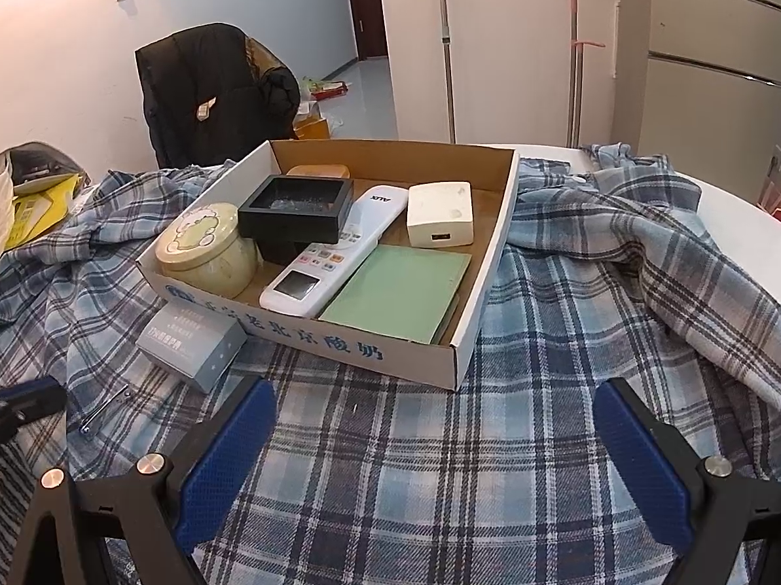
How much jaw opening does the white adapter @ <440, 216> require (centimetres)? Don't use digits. four centimetres
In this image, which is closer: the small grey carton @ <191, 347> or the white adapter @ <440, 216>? the small grey carton
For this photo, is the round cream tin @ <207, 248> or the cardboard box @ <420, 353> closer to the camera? the cardboard box
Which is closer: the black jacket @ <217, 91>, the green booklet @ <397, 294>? the green booklet
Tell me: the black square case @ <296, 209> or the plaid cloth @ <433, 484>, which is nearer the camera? the plaid cloth
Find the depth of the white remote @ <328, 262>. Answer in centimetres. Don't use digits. twenty-five centimetres
